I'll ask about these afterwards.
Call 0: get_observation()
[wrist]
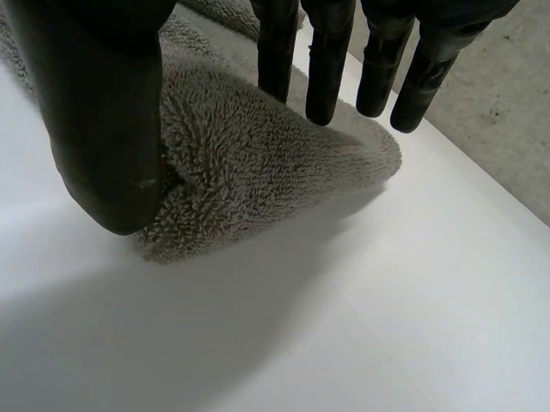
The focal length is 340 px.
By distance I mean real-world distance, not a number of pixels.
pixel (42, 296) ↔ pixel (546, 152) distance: 67 centimeters.
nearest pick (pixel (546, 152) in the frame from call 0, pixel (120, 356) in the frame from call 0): Pixel (120, 356) in the frame from call 0.
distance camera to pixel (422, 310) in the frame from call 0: 19 centimeters.
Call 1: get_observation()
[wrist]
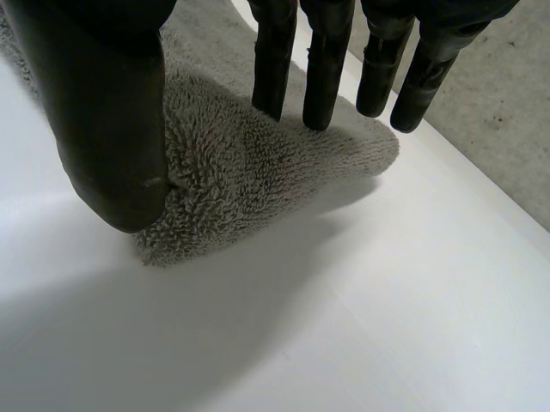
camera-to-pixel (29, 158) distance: 14 centimeters.
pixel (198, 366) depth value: 12 centimeters.
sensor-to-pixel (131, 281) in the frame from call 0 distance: 12 centimeters.
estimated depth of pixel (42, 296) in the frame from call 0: 10 centimeters.
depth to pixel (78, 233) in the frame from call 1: 12 centimeters.
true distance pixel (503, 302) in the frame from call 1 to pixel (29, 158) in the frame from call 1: 31 centimeters.
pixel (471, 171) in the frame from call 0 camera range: 52 centimeters.
